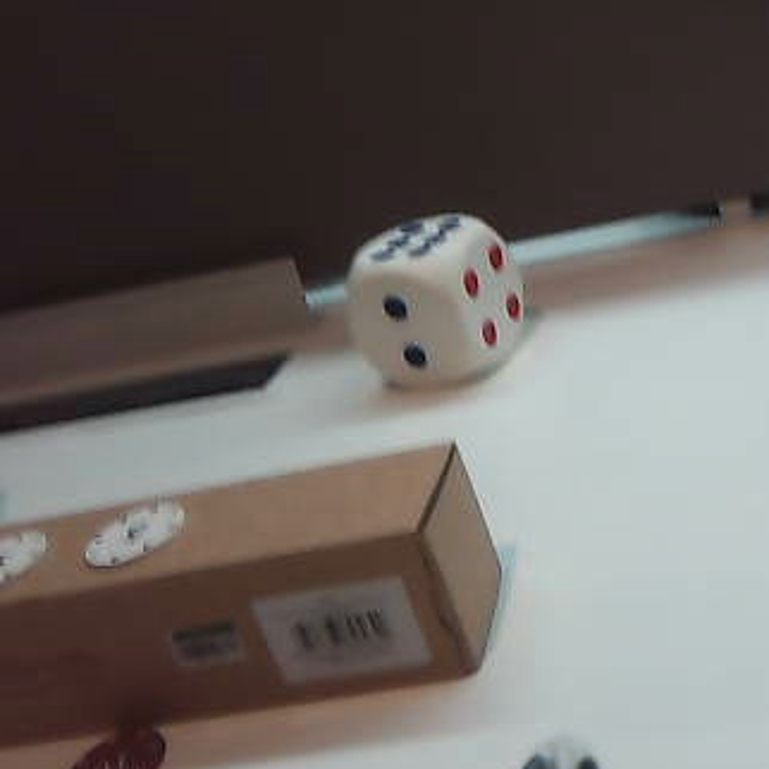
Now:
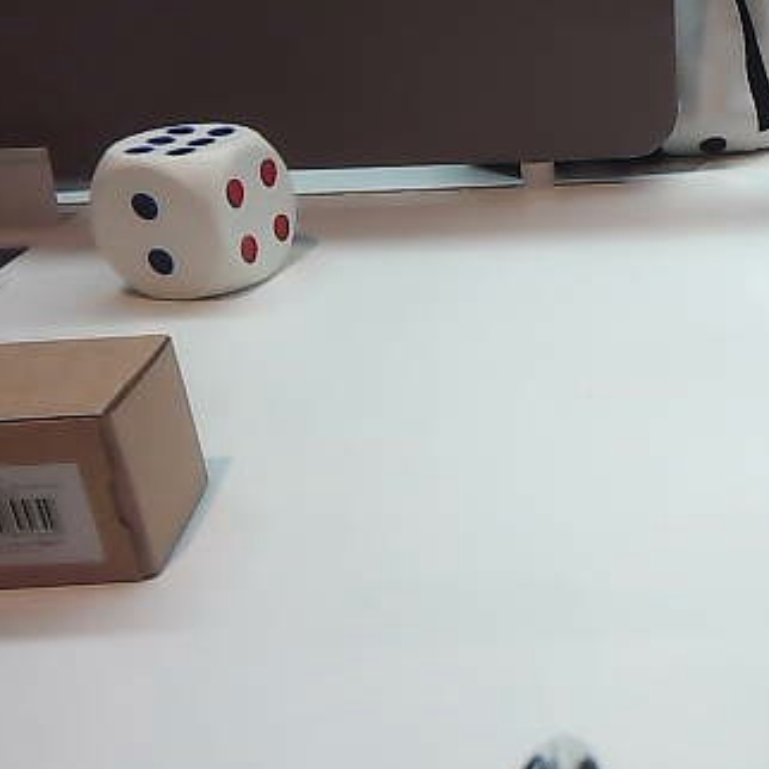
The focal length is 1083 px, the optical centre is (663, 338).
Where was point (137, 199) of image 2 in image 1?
[388, 301]
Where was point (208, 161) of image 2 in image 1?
[446, 257]
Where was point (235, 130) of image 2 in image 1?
[460, 220]
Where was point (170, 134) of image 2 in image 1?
[406, 234]
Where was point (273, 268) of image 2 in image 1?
[510, 347]
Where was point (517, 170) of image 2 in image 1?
[715, 211]
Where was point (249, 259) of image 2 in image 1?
[491, 342]
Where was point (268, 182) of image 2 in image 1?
[497, 267]
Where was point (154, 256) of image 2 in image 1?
[409, 352]
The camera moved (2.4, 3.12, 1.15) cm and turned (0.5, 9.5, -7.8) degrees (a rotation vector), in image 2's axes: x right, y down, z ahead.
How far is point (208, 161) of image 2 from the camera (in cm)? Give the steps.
Same point in image 1: (446, 257)
Lens distortion: small
With the camera's turn undone = (446, 257) rotated by (-0.5, -9.5, 7.8) degrees = (265, 220)
Disparity in y = 220 - 161 = 59 px
Pixels from centre = 220 - 338 = -118 px
Depth = (focal length · move down - pixels from centre · move ahead) / disparity = (1083 · 3.12 - (-118) · 1.15) / 59 = (3378.96 - (-135.7)) / 59 = 3514.66 / 59 = 59.6 cm
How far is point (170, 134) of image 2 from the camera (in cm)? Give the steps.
Same point in image 1: (406, 234)
Lens distortion: small
With the camera's turn undone = (406, 234) rotated by (-0.5, -9.5, 7.8) degrees = (225, 190)
Disparity in y = 190 - 134 = 56 px
Pixels from centre = 190 - 338 = -148 px
Depth = (focal length · move down - pixels from centre · move ahead) / disparity = (1083 · 3.12 - (-148) · 1.15) / 56 = (3378.96 - (-170.2)) / 56 = 3549.16 / 56 = 63.4 cm
